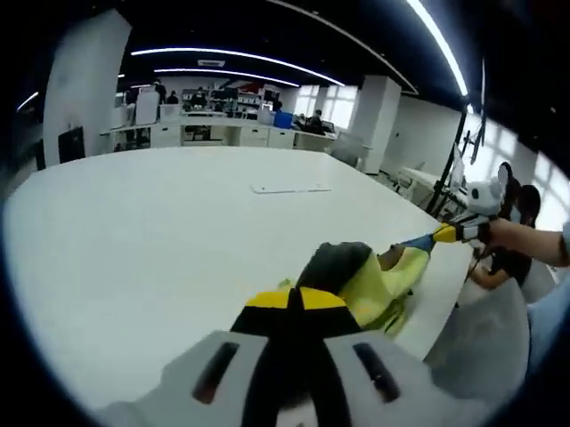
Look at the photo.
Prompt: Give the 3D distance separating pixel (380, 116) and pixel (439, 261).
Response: approx 423.9 cm

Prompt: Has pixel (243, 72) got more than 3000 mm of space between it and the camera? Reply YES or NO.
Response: YES

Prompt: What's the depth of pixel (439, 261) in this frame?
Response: 41.5 cm, roughly.

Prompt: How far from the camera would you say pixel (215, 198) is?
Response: The depth is 48.0 cm.

